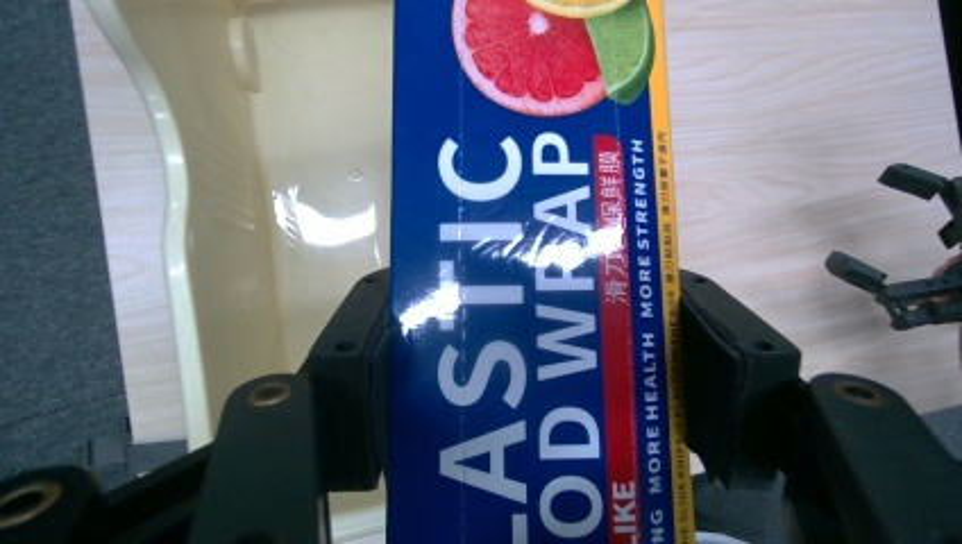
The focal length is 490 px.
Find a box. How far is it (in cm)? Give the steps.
Position in the image: (538, 454)
Endpoints: (393, 272), (677, 272)
Size in pixels = 677 − 393 = 284 px
Real size ≈ 5.0 cm
Depth = focal length × real size / size in pixels = 490 × 5.0 / 284 = 8.6 cm
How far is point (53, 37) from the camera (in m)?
0.954
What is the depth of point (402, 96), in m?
0.090
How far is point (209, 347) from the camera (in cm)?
22.8
